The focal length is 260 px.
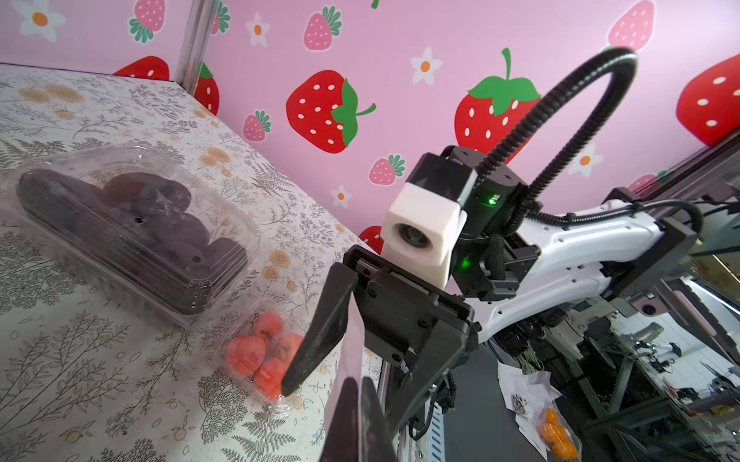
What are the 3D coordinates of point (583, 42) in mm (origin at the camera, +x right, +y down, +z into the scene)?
(390, -324, 453)

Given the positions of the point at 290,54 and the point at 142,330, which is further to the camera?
the point at 290,54

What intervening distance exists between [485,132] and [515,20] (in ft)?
0.58

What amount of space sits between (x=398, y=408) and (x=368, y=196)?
553mm

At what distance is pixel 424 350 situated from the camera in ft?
0.51

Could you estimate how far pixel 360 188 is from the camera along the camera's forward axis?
2.176ft

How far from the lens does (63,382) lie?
0.686ft

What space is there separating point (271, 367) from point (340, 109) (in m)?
0.53

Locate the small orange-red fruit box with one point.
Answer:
[261, 351]

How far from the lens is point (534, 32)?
1.525ft

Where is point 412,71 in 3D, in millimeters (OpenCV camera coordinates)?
(108, -327, 538)

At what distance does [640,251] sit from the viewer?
0.32 metres

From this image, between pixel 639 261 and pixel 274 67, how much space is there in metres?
0.75

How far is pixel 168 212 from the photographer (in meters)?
0.27

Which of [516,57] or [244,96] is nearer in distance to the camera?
[516,57]

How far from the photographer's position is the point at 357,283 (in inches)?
7.04

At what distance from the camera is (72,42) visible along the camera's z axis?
0.44 metres

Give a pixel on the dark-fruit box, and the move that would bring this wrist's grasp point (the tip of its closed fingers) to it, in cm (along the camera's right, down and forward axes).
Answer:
[132,227], offset (-21.3, -6.1, 14.6)

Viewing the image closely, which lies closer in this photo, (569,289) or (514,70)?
(569,289)
